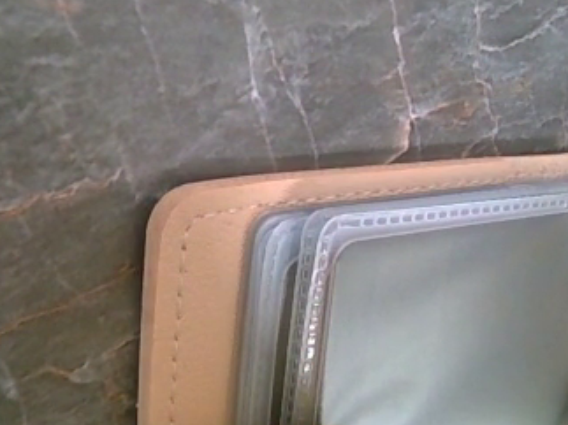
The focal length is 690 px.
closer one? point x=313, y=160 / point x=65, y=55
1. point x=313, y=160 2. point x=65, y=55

2.

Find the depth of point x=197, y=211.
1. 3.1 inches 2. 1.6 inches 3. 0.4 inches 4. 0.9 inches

1.

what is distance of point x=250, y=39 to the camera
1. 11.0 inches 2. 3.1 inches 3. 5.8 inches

2.

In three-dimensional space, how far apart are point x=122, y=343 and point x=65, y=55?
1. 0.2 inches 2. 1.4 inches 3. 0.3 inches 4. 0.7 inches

2.

